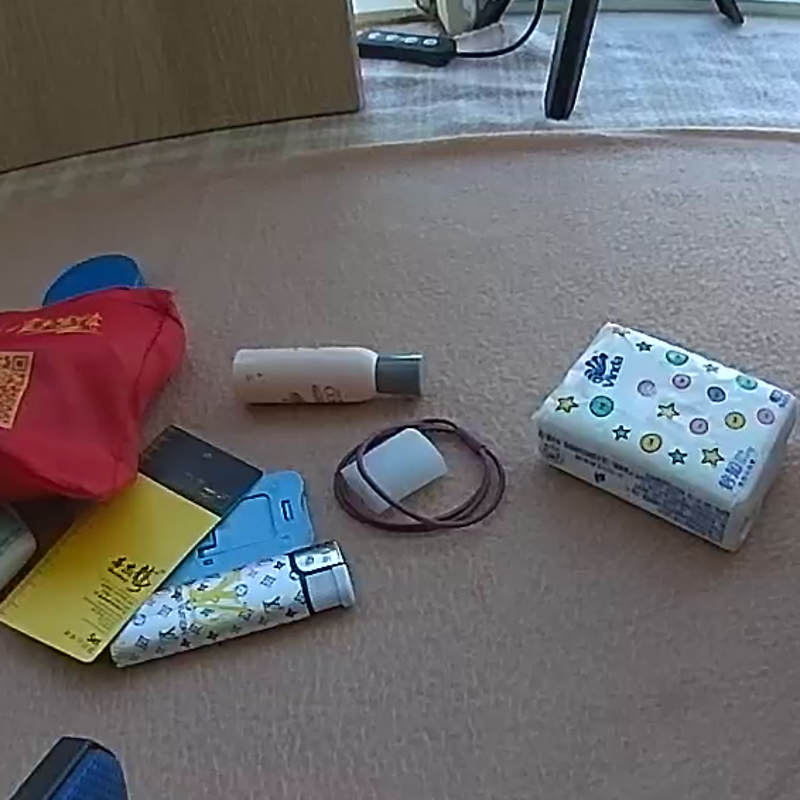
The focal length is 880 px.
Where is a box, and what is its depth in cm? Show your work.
Position in the image: (676, 430)
Edge pixels: (564, 378), (772, 477)
Size in pixels = √((772 − 564)² + (477 − 378)²) = 230 px
Actual size ≈ 7.5 cm
Distance = focal length × actual size ÷ size in pixels = 880 × 7.5 ÷ 230 = 28.7 cm
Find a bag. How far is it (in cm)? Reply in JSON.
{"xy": [40, 404], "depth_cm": 27.1}
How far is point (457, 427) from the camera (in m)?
0.311
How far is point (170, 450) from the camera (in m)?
0.312
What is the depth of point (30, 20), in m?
0.409
